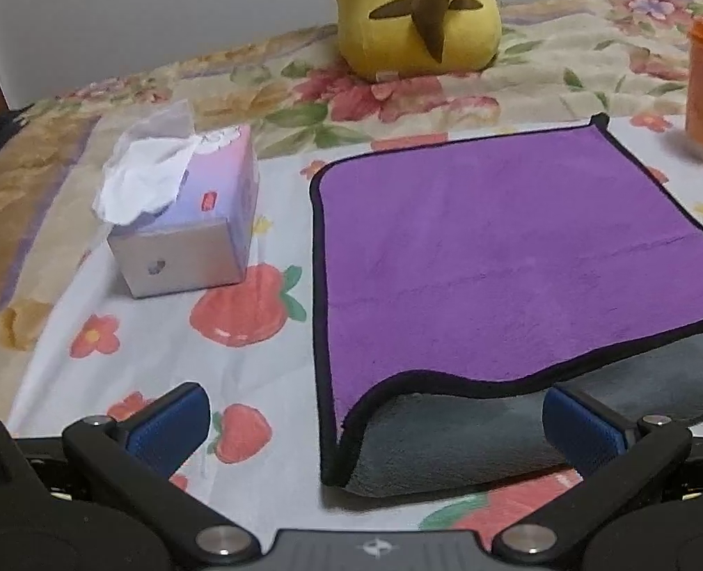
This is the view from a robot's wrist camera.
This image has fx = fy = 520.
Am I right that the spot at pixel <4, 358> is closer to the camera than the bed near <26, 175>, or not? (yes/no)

yes

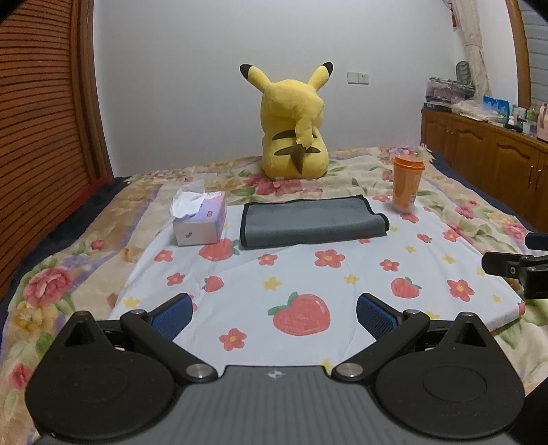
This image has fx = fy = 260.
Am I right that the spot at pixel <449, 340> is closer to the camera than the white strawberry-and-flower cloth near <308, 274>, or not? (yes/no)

yes

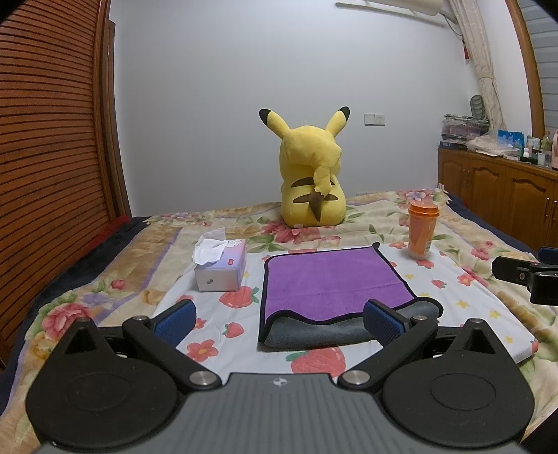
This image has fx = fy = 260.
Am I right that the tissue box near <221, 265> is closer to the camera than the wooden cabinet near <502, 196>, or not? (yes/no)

yes

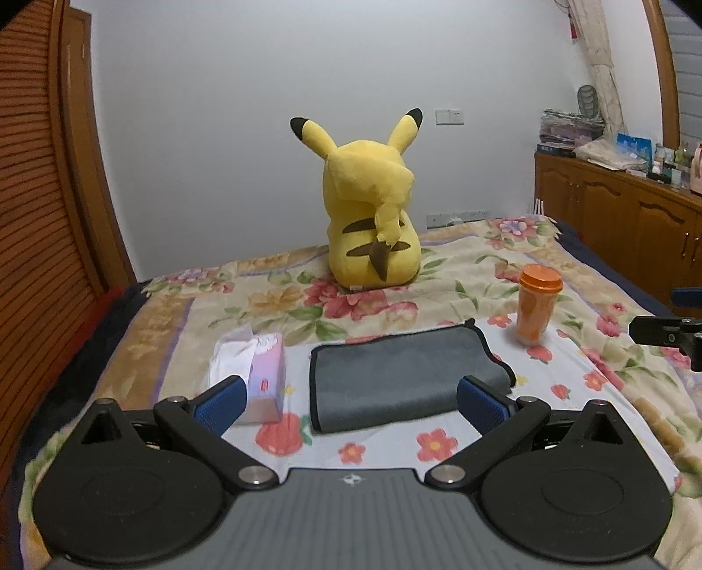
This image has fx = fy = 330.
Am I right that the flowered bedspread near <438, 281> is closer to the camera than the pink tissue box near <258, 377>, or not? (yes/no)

no

